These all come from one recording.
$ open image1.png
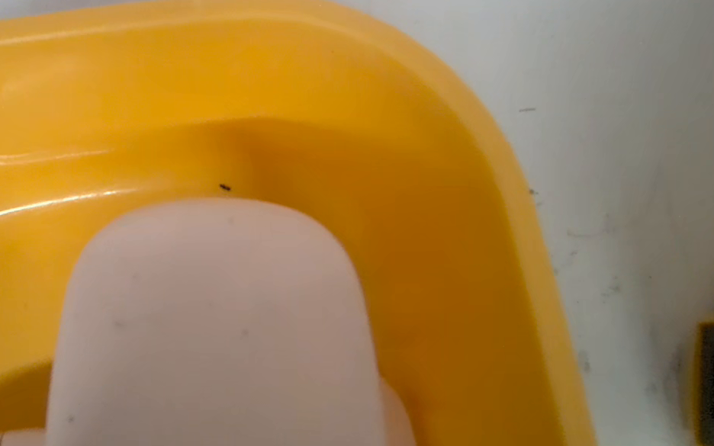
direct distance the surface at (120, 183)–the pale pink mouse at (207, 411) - 87 millimeters
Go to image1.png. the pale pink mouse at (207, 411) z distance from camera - 80 millimeters
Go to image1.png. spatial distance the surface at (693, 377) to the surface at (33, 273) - 192 millimeters
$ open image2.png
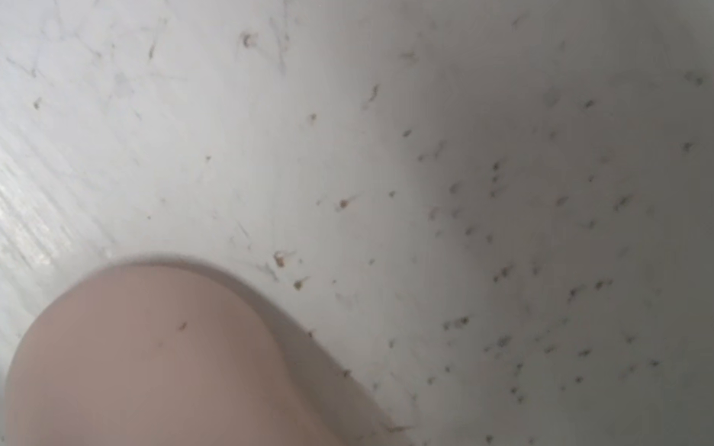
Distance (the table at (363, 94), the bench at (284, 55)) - 18 millimeters
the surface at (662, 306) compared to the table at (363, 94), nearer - The table at (363, 94)
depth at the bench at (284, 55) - 102 millimeters
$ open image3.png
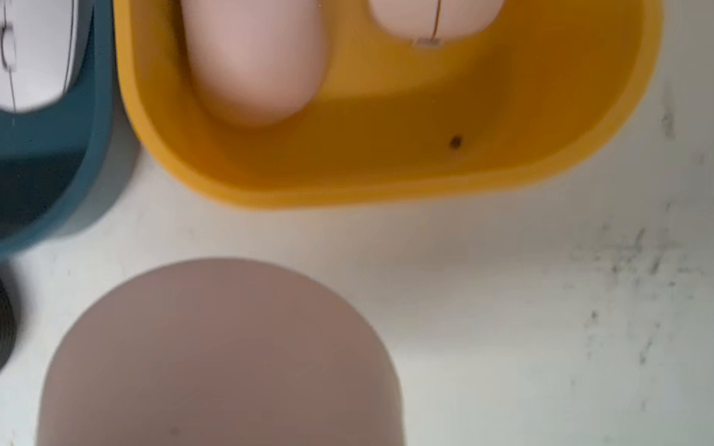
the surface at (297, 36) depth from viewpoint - 203 millimeters
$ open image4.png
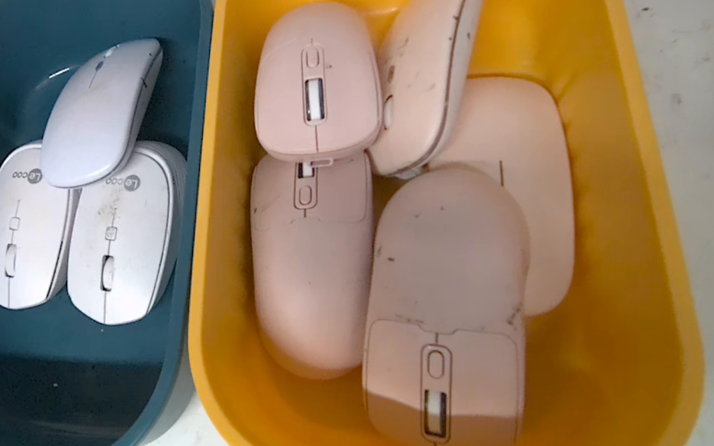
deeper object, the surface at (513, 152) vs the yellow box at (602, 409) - The surface at (513, 152)
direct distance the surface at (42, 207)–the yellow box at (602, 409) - 268 millimeters
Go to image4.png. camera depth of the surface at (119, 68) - 262 millimeters
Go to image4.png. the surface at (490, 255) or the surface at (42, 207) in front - The surface at (490, 255)
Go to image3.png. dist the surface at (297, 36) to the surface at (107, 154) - 87 millimeters
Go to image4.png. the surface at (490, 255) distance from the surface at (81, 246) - 194 millimeters
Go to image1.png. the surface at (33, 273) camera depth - 134 millimeters
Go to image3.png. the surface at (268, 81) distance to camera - 202 millimeters
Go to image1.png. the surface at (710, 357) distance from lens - 171 millimeters
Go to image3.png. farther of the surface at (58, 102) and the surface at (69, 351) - The surface at (58, 102)
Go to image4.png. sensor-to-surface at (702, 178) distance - 274 millimeters
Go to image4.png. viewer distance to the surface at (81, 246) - 245 millimeters
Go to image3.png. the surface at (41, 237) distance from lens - 148 millimeters
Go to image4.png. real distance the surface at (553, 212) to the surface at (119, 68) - 223 millimeters
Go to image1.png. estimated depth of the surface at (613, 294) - 181 millimeters
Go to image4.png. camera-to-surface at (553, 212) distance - 248 millimeters
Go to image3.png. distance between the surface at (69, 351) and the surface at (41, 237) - 95 millimeters
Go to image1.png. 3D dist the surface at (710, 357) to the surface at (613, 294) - 26 millimeters
